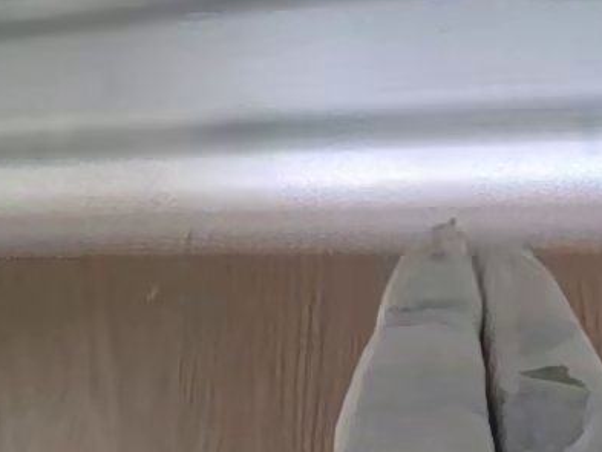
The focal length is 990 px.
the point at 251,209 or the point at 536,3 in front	The point at 536,3.
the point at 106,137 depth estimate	318mm.
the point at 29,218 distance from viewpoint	339mm.
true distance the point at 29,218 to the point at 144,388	90mm.
